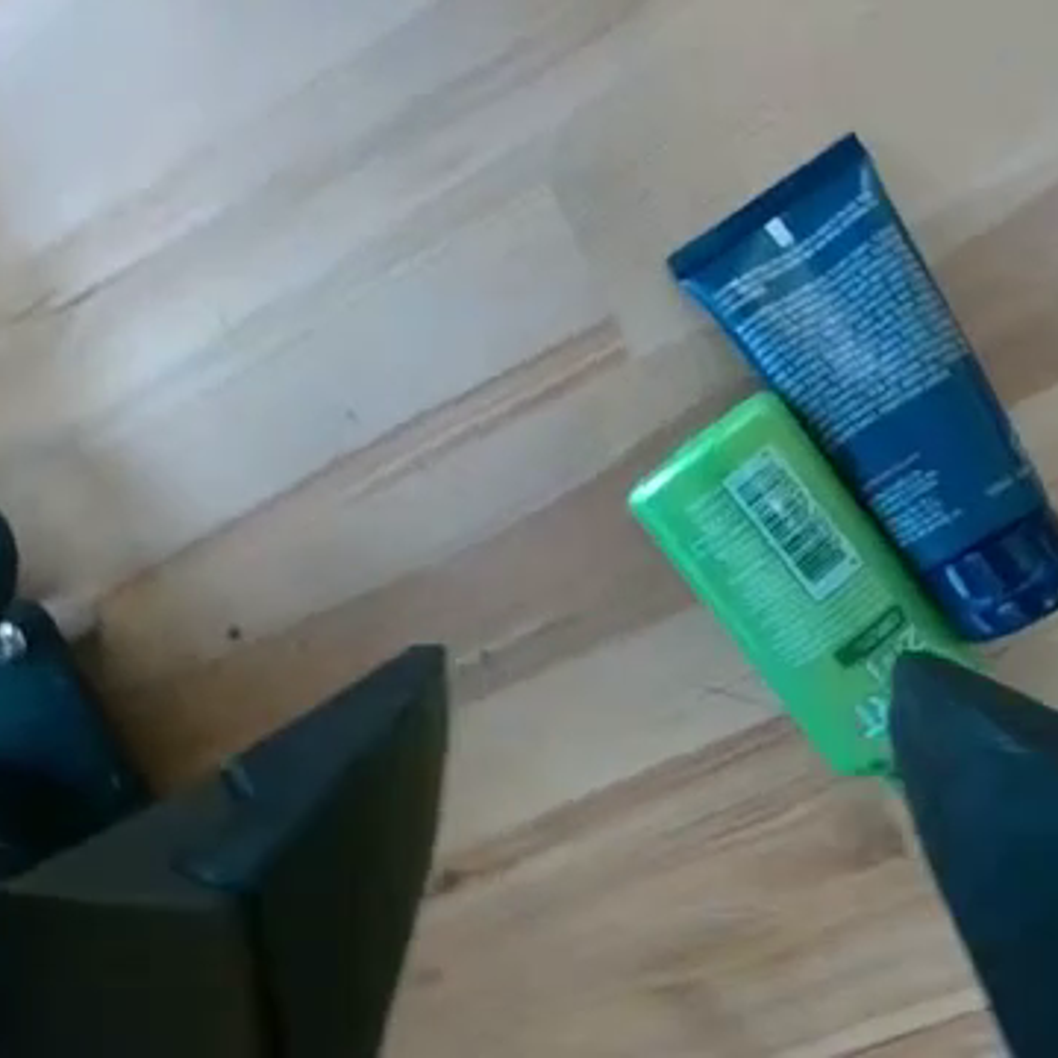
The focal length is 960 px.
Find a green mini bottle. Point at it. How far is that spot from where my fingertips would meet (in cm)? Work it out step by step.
Where the fingertips would meet: pixel (667, 703), depth: about 11.0 cm
Green mini bottle: pixel (745, 509), depth: about 18.7 cm
Ahead = object depth - fingertip depth = 18.7 - 11.0 = 7.7 cm
Right of the fingertips: about 2.2 cm
Down from the fingertips: about -2.4 cm
Total distance = sqrt(ahead^2 + right^2 + down^2) = sqrt(7.7^2 + 2.2^2 + (-2.4)^2) = 8.4 cm
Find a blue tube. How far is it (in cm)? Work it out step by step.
Pixel: (803, 274)
Edge pixels: (760, 198), (1045, 616)
Span in pixels = sqrt((1045 - 760)^2 + (616 - 198)^2) = 506 px
Physical span: about 10.1 cm
Depth = focal length * physical span / span in pixels = 960 * 10.1 / 506 = 19.2 cm
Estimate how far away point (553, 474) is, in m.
0.215
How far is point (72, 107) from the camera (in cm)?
21.0
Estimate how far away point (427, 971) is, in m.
0.244
